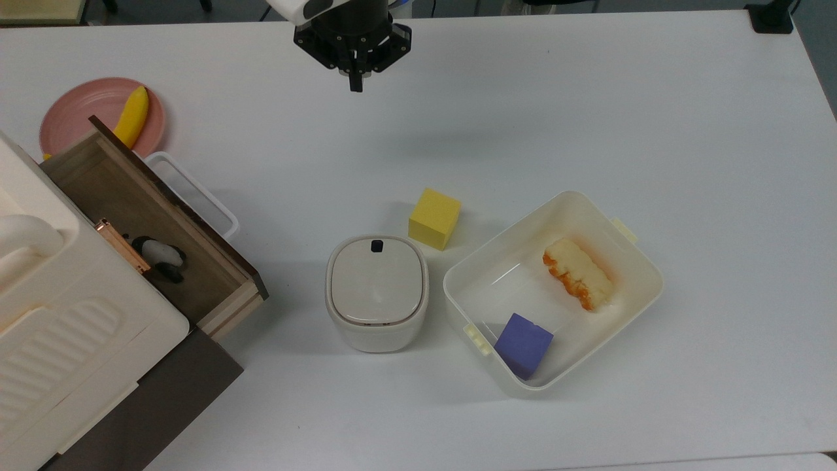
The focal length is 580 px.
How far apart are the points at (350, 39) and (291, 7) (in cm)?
13.6
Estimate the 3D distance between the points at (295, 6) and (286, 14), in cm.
1.1
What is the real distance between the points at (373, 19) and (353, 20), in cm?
2.1
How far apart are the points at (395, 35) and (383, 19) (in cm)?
3.6
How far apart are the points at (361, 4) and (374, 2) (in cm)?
1.6
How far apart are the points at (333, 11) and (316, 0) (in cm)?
5.2
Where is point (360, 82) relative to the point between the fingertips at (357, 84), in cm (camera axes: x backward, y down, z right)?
2.3, 0.3, 0.6
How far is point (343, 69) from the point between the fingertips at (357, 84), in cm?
4.7
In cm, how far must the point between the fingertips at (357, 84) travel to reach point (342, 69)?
4.7
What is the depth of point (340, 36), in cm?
60.0
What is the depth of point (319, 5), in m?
0.501
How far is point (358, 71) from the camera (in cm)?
66.3
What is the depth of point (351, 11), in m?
0.543
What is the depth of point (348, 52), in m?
0.637
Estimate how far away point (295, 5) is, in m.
0.484
